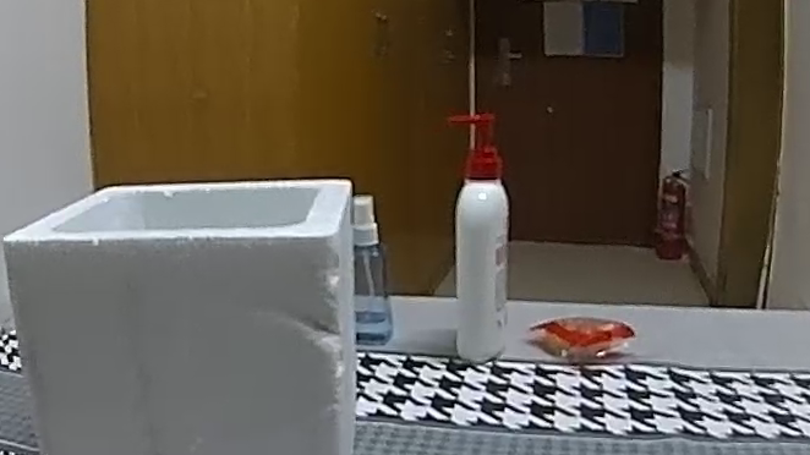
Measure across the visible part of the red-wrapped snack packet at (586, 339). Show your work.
Physical size ≈ 8.7 cm
Edge pixels: (532, 339), (633, 339)
Size in pixels = 633 - 532 = 101 px
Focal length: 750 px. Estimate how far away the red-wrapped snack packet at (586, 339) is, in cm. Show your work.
Depth = focal length × physical size / size in pixels = 750 × 8.7 / 101 = 64.6 cm
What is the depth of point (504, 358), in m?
0.62
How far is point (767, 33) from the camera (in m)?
2.57
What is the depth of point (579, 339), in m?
0.60
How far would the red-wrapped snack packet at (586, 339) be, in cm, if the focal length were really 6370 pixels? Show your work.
Depth = focal length × physical size / size in pixels = 6370 × 8.7 / 101 = 548.7 cm
